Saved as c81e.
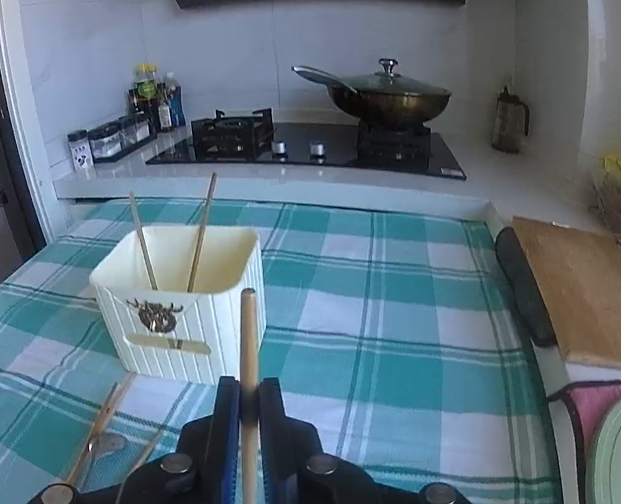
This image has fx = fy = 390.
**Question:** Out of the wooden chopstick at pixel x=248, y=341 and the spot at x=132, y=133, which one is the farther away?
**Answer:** The spot at x=132, y=133.

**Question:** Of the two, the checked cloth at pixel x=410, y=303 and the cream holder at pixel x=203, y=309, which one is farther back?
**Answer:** The checked cloth.

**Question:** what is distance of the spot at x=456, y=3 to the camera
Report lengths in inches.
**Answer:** 35.7 inches.

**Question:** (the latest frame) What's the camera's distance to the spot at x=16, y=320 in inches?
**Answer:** 17.7 inches.

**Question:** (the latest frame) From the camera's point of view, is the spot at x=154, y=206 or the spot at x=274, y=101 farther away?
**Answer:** The spot at x=274, y=101.

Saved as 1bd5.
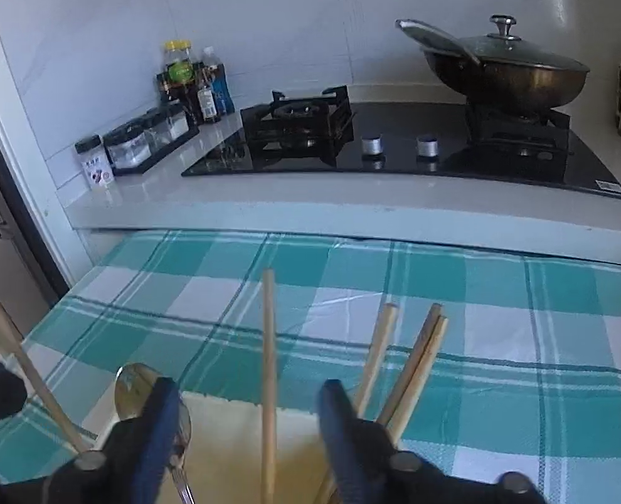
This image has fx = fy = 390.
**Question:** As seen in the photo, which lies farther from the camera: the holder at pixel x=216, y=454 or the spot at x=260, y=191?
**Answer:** The spot at x=260, y=191.

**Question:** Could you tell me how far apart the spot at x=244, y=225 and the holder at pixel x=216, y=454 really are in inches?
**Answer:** 15.6 inches.

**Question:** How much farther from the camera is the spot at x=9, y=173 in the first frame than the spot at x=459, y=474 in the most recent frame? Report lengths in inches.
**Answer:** 20.2 inches.

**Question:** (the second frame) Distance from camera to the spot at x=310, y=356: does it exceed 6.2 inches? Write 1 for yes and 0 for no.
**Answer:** 1

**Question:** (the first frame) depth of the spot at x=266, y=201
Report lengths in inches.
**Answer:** 30.2 inches.

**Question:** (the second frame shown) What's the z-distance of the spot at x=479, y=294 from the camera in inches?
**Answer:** 15.7 inches.

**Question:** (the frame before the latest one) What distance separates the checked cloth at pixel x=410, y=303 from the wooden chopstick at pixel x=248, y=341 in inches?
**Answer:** 16.1 inches.

